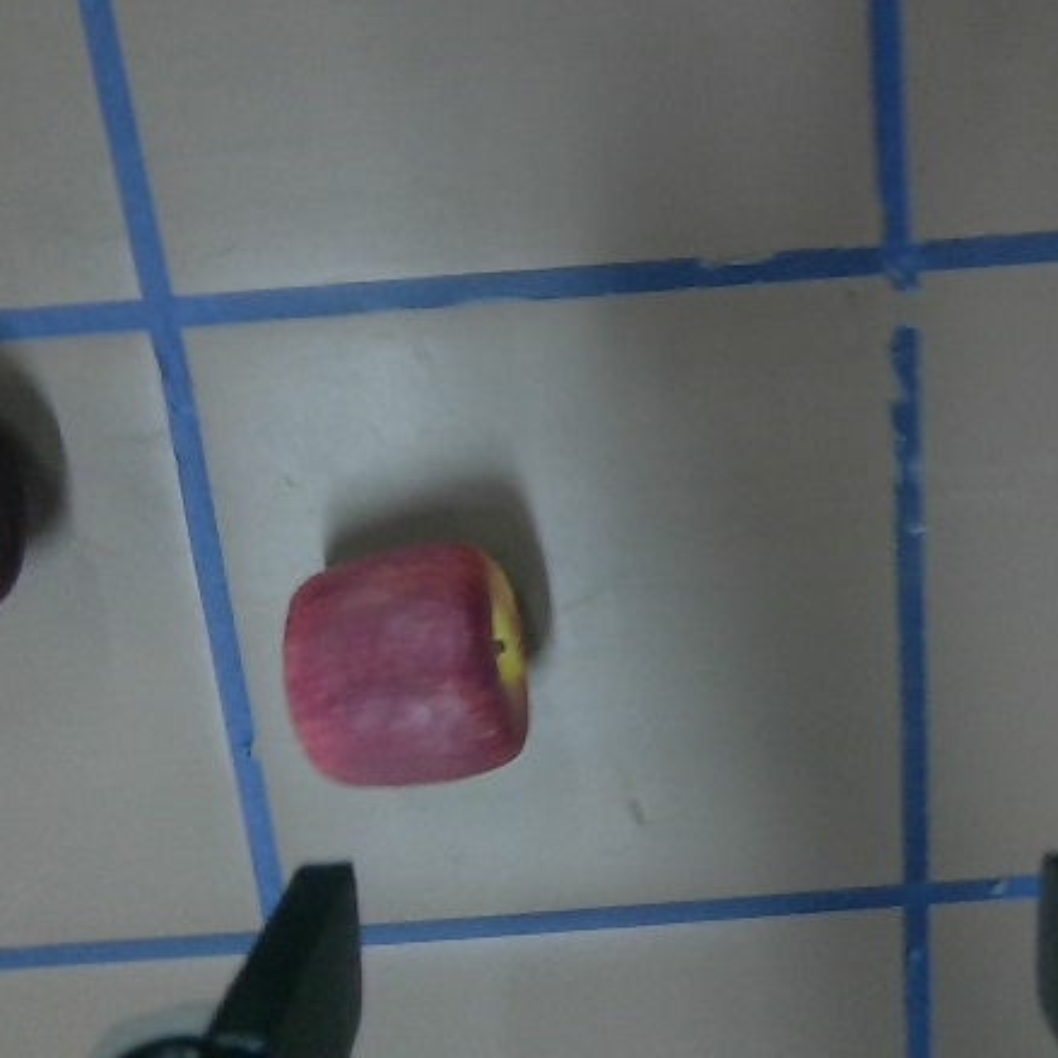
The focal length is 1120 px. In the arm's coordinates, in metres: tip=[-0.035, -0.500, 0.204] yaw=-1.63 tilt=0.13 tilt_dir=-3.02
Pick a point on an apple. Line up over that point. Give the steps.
Apple: at (401, 647)
Where the gripper would land: (628, 493)
Gap right in the image ≈ -0.069 m
Gap up in the image ≈ -0.029 m
Image right, in the arm's axes = (cos(yaw), sin(yaw)) = (cos(-1.63), sin(-1.63)) = (-0.059, -0.998)
Image up, in the arm's axes = (-sin(yaw), cos(yaw)) = (0.998, -0.059)
Move = gap right × image right + gap up × image up = -0.069 × (-0.059, -0.998) + (-0.029) × (0.998, -0.059) = (-0.025, 0.071) m
Goal = tip + move = (-0.035, -0.500) + (-0.025, 0.071) = (-0.060, -0.429) m
Length of the move = √((-0.025)² + 0.071²) = 0.075 m
Lined up to begin with (within 0.02 m)? 0.075 ≥ 0.02, so no
